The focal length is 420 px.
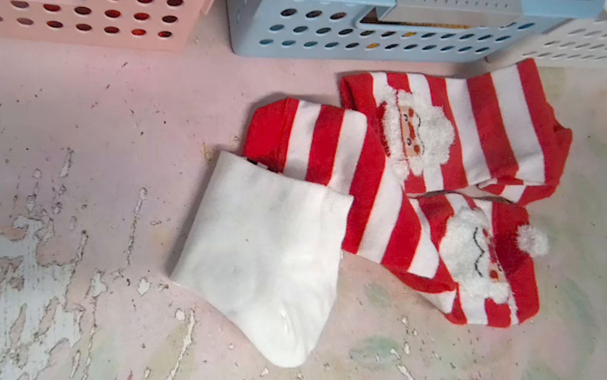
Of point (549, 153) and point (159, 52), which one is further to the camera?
point (549, 153)

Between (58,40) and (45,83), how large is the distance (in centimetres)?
2.4

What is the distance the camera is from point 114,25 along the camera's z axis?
0.677 ft

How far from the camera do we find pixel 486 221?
1.040 feet

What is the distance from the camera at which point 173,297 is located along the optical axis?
0.22 m

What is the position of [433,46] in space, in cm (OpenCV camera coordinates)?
(8.1, -8.9, 30.3)

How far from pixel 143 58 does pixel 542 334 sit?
0.33m

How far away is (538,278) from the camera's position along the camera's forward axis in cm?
34.9

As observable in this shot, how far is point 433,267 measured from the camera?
0.27m

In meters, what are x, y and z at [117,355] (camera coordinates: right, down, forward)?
(-0.099, 0.082, 0.205)

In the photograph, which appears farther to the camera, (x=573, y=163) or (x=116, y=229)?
(x=573, y=163)

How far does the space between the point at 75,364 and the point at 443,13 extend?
25.3 centimetres

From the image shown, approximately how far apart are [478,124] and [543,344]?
0.494ft

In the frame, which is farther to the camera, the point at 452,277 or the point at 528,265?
the point at 528,265

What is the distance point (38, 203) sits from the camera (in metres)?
0.20

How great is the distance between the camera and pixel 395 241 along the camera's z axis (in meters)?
0.27

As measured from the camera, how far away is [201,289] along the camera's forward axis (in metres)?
0.22

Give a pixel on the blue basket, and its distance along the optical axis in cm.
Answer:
(333, 30), 25.3 cm
